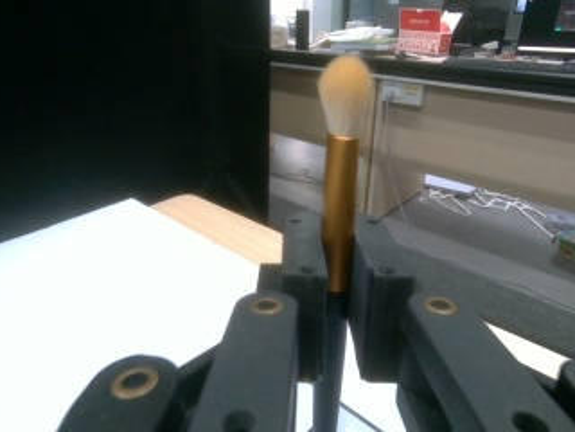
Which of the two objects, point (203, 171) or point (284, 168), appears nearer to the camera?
point (203, 171)

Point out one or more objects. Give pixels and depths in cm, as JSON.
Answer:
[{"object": "upright makeup brush", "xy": [338, 180], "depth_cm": 7.9}]

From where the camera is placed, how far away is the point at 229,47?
131.9 centimetres

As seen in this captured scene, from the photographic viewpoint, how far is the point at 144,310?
0.373 meters

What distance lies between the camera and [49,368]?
314 millimetres

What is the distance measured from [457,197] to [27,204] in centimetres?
198.0

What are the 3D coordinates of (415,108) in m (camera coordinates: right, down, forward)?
(0.497, -0.414, 1.500)

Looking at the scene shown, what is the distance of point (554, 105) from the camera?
1.219 m

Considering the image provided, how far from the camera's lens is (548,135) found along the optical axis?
126.4 cm

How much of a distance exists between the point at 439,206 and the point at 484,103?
81.2cm

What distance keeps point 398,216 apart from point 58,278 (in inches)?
68.36

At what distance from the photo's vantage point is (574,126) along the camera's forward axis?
3.973ft

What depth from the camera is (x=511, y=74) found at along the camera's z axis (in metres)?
0.906

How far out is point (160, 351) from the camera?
0.329 metres

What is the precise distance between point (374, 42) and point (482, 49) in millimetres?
463

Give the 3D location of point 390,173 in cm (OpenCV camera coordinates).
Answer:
(47.9, -19.6, 180.3)

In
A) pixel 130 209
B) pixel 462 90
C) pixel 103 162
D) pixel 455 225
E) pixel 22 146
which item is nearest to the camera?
pixel 130 209
